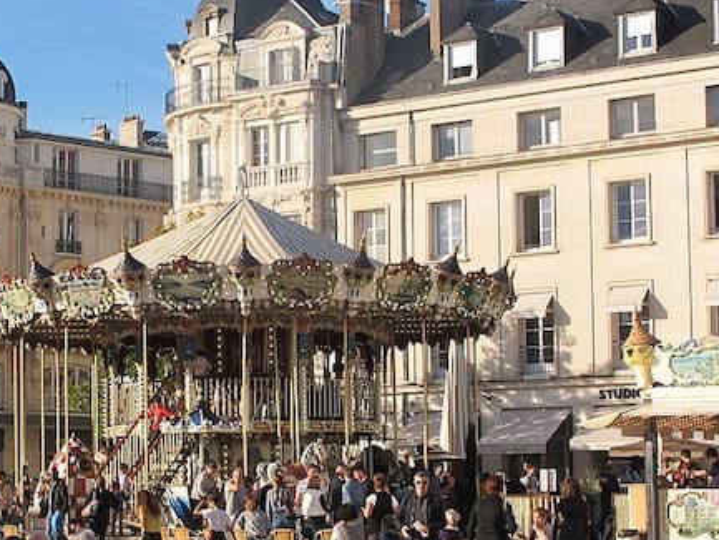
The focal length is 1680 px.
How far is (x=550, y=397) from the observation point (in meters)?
45.4

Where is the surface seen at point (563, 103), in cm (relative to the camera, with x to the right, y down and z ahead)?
(553, -451, 4604)

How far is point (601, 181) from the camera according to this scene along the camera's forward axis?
148 ft

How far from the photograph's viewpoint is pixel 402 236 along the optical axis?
48.0 metres

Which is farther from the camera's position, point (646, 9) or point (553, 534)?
point (646, 9)

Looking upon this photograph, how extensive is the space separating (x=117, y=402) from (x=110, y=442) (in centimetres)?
178

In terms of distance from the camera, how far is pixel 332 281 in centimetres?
2577

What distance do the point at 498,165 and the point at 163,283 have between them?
2216 centimetres

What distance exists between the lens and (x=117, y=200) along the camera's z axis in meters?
66.5

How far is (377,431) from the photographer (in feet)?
96.0

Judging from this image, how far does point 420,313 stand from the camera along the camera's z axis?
27968mm

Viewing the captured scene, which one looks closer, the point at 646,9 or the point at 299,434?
the point at 299,434

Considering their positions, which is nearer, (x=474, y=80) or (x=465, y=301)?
(x=465, y=301)

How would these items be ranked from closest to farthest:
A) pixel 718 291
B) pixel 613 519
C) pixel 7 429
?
1. pixel 613 519
2. pixel 718 291
3. pixel 7 429

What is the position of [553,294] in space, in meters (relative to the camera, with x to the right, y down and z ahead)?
(5.23, 0.67, 45.69)

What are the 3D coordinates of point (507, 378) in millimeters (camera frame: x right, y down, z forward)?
(4028, 2949, 46173)

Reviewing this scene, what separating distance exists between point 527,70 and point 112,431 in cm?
2149

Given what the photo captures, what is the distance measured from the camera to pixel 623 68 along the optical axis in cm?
4512

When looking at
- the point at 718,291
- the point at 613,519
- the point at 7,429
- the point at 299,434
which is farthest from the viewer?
the point at 7,429

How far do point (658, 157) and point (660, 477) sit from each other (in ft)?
58.6

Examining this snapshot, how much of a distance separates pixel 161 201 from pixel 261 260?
4107 centimetres

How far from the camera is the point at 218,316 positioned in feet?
87.5

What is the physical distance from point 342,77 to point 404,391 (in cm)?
943
